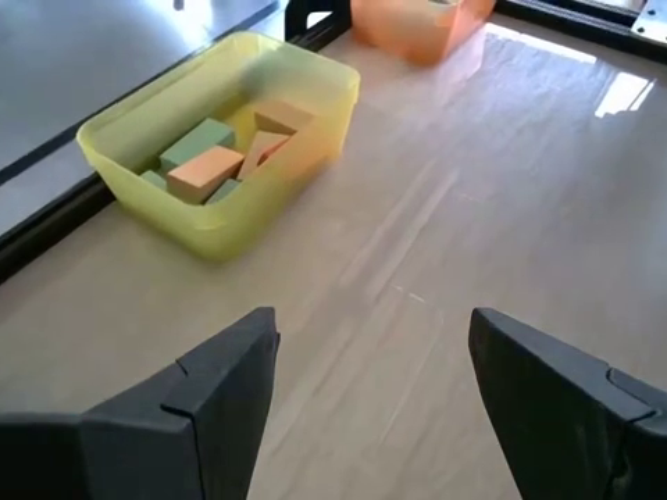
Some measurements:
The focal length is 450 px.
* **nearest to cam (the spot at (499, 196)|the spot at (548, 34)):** The spot at (499, 196).
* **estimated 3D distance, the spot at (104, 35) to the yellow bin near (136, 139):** 223.2 cm.
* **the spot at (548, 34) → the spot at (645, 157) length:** 22.2 cm.
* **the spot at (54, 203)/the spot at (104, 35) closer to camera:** The spot at (54, 203).
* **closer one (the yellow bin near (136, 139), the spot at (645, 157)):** The yellow bin near (136, 139).
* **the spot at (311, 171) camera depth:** 36.1 cm.
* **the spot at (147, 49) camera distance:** 206.8 cm.
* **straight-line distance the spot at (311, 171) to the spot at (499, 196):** 15.6 cm.
